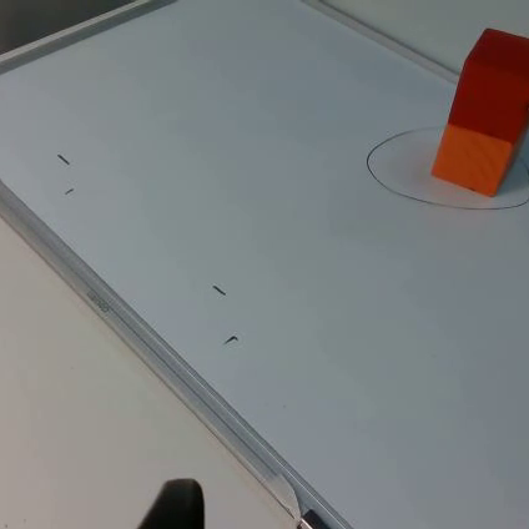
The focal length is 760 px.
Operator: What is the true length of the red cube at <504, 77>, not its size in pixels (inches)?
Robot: 4.3 in, roughly.
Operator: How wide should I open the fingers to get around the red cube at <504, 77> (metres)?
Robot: Somewhere near 0.052 m.
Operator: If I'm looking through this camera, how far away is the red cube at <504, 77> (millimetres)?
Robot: Roughly 507 mm from the viewpoint.
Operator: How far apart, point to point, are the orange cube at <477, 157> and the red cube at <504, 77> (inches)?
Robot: Close to 2.6 in.
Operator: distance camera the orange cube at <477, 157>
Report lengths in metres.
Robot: 0.557 m from the camera.
